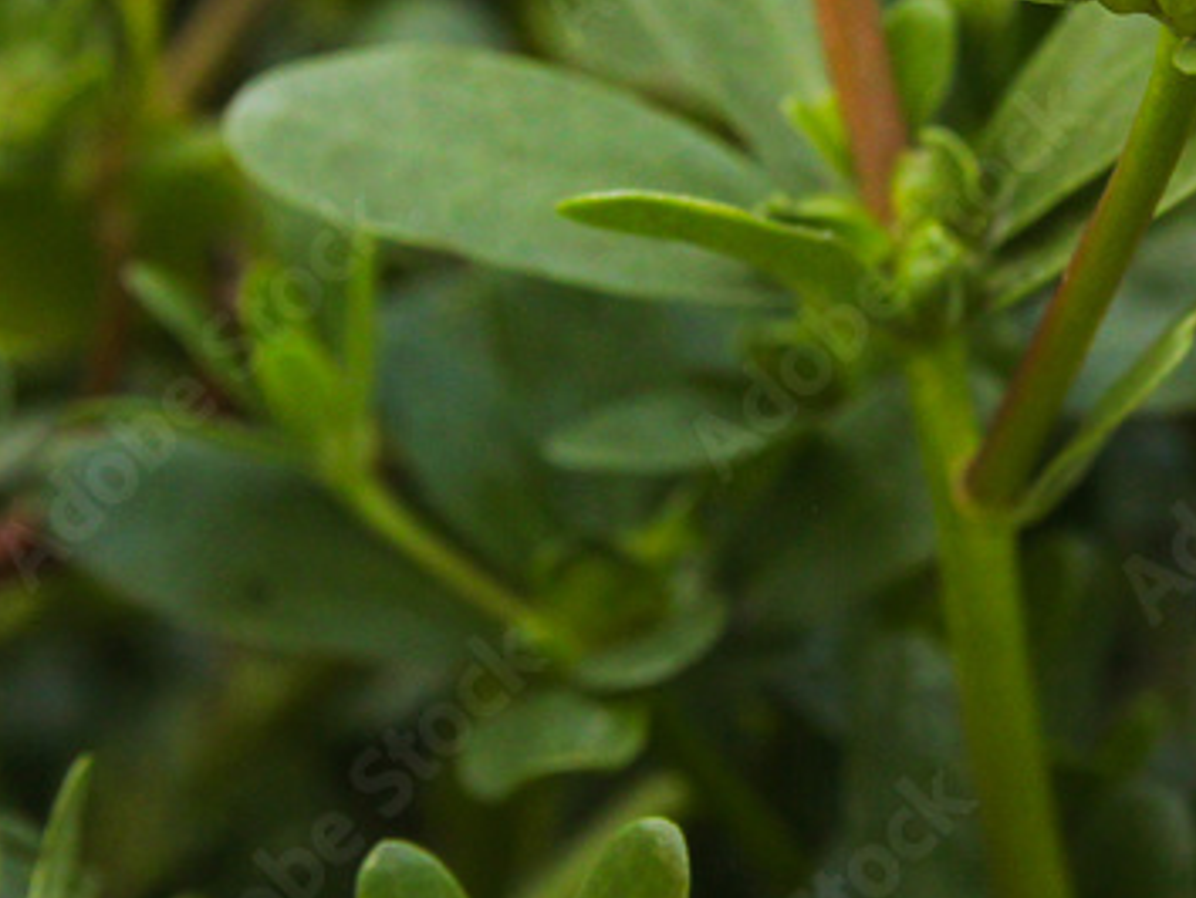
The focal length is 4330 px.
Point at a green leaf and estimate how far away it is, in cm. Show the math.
Location: (488, 163)
Edges: (231, 109), (758, 197)
Size in pixels = √((758 - 231)² + (197 - 109)²) = 534 px
Real size ≈ 2.3 cm
Depth = focal length × real size / size in pixels = 4330 × 2.3 / 534 = 18.6 cm
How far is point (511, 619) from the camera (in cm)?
20.3
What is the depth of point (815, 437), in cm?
20.3
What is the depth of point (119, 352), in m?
0.22
